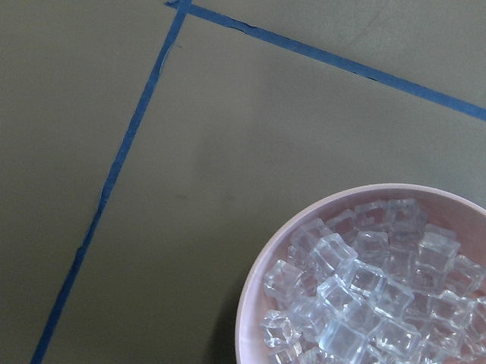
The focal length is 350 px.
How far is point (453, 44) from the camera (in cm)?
31.7
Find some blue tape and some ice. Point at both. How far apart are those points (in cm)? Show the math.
Blue tape: pixel (414, 89), depth: about 31.9 cm
Ice: pixel (279, 330), depth: about 27.3 cm
Offset in the image plane: about 23.7 cm
Depth offset = 31.9 - 27.3 = 4.6 cm
Straight-line distance = sqrt(offset in the image plane^2 + depth offset^2) = sqrt(23.7^2 + 4.6^2) = 24.1 cm
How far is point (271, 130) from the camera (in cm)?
32.8
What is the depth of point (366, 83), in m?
0.322
